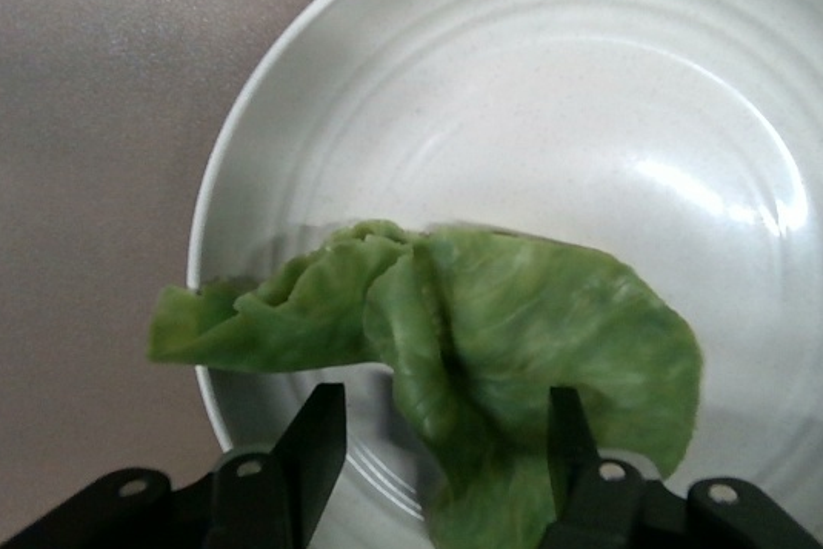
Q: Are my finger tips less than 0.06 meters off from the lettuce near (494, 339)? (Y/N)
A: Y
